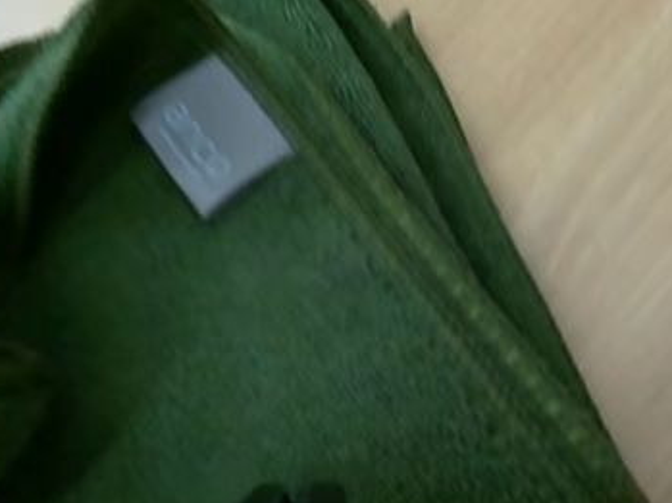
To pick up the grey label, how wide is it across?
=> Best guess: 0.025 m.
